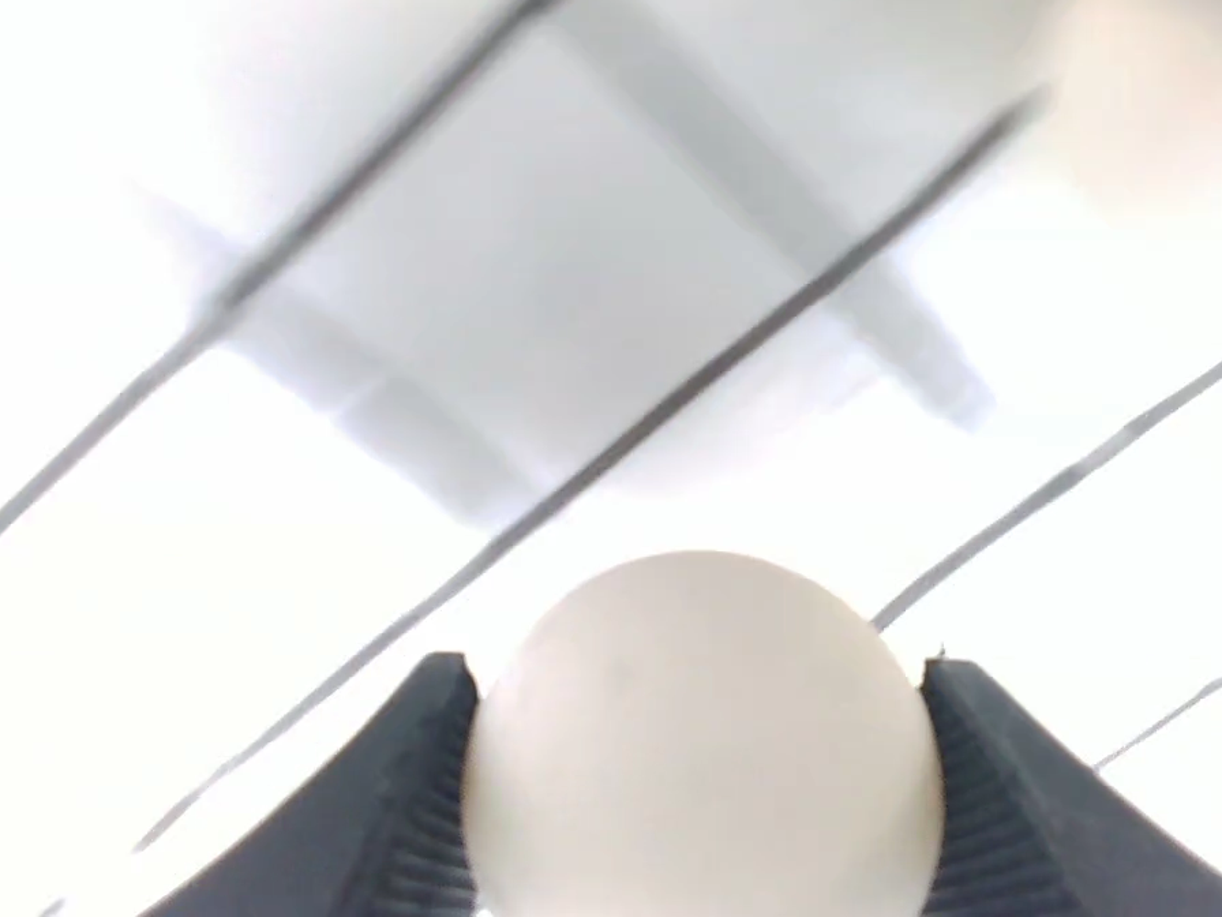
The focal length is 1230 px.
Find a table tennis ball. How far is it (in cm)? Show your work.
Location: (704, 782)
Opposite edges: (472, 734), (932, 734)
Span in pixels = 932 - 472 = 460 px
Real span ~ 3.7 cm
Distance = focal length * real span / span in pixels = 1230 * 3.7 / 460 = 9.9 cm
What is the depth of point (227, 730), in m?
0.149
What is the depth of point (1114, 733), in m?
0.166
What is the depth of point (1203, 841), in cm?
17.8
